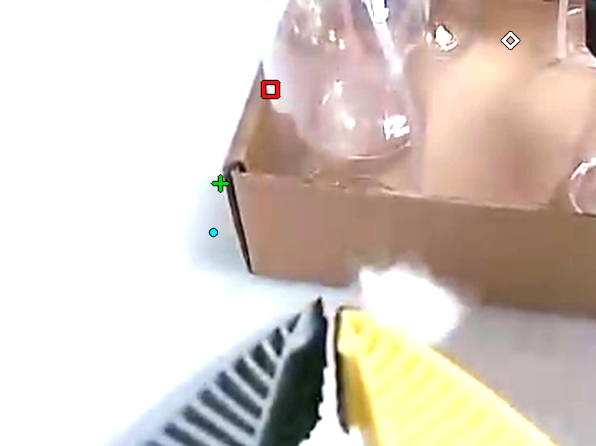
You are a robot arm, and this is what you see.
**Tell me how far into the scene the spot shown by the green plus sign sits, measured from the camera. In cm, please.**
25.9

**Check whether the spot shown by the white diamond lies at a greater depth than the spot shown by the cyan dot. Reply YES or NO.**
YES

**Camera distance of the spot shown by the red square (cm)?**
19.6

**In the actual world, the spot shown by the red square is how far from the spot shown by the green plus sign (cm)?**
7.0

